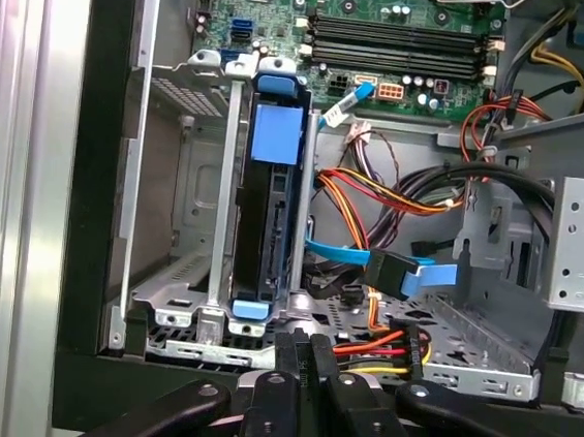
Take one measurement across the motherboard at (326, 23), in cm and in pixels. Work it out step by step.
True span: about 24.3 cm
Endpoints: (196, 16), (501, 33)
Span in the image = sqrt((501 - 196)^2 + (33 - 16)^2) = 305 px
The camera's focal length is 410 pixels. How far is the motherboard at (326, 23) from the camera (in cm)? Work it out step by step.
Distance from the camera = focal length * true span / span in the image = 410 * 24.3 / 305 = 32.7 cm
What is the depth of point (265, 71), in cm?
18.8
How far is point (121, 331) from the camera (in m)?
0.18
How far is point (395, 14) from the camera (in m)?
0.32
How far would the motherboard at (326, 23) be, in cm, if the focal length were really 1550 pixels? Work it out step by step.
Distance from the camera = focal length * true span / span in the image = 1550 * 24.3 / 305 = 123.5 cm
